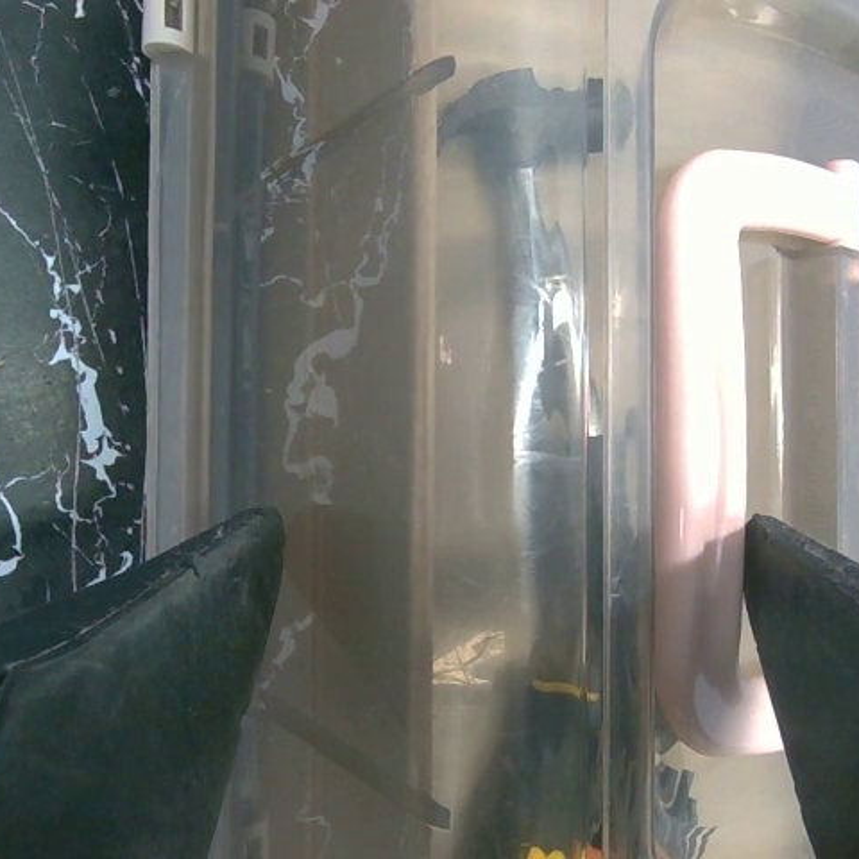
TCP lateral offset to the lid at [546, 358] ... 6 millimetres to the right.
